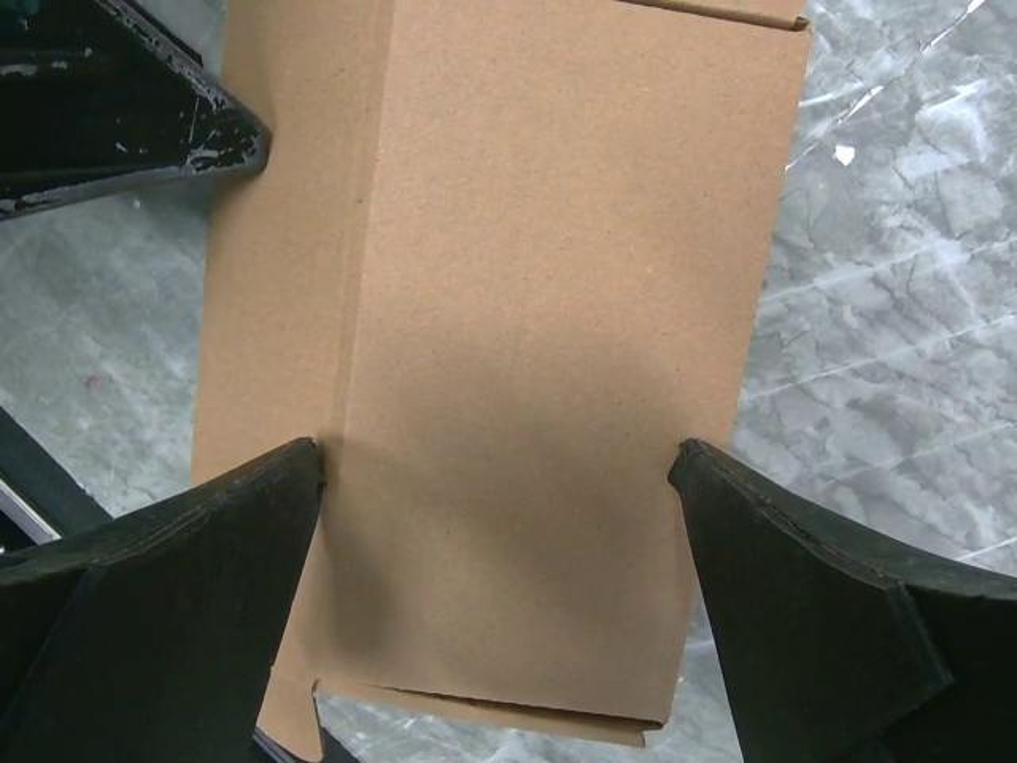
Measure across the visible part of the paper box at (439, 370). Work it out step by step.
Physical span ≈ 14.2 cm
Edges: (202, 355), (738, 391)
Span in the image = √((738 - 202)² + (391 - 355)²) = 537 px
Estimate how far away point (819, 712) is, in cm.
7.9
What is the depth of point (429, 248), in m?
0.142
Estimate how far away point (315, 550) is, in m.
0.152
